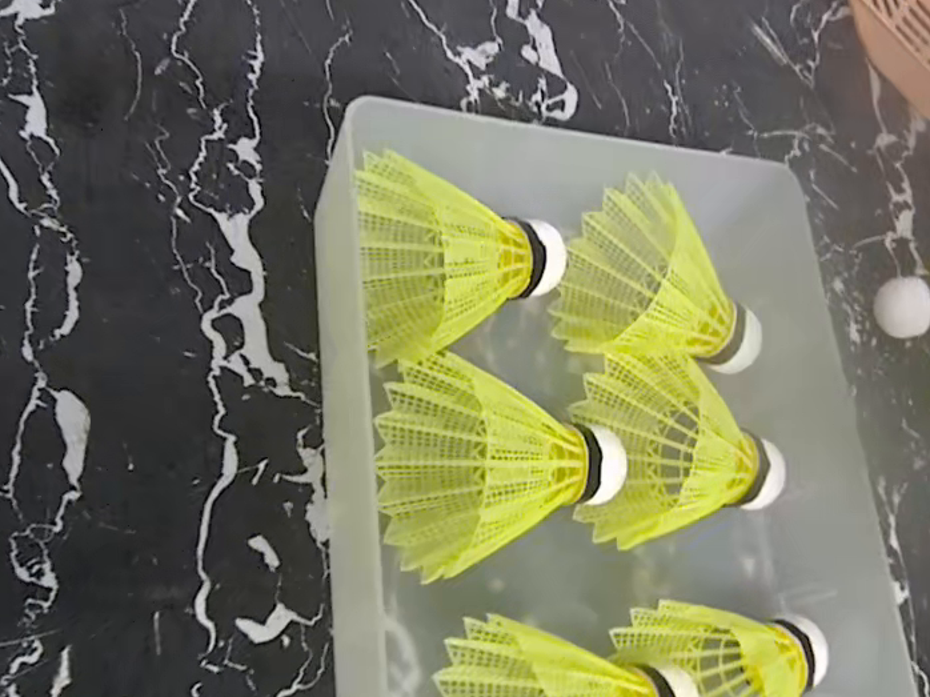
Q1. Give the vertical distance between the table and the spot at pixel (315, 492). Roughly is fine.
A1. ~0 millimetres.

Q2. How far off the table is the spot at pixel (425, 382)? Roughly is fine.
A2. ~43 millimetres.

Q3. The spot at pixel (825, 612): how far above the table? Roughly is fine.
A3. ~28 millimetres.

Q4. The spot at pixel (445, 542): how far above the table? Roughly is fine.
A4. ~36 millimetres.

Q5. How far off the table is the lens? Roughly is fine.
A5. ~277 millimetres.

